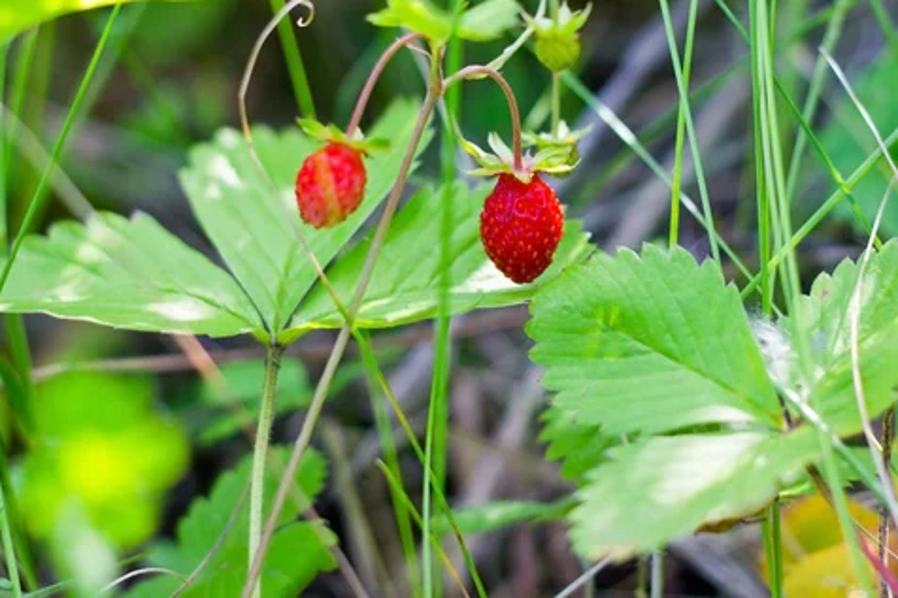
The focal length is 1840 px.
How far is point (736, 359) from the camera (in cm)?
21.2
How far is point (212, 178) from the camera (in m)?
0.273
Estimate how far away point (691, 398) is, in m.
0.211
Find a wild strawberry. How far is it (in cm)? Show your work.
Location: (521, 227)
Edge pixels: (519, 180), (521, 282)
Span in the image = √((521 − 519)² + (282 − 180)²) = 102 px
Real span ≈ 1.3 cm
Distance from the camera = focal length × real span / span in the image = 1840 × 1.3 / 102 = 23.5 cm
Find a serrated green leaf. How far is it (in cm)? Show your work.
Location: (421, 270)
Edge pixels: (282, 334), (580, 229)
Span in the image = √((580 − 282)² + (334 − 229)²) = 316 px
Real span ≈ 4.2 cm
Distance from the camera = focal length × real span / span in the image = 1840 × 4.2 / 316 = 24.5 cm
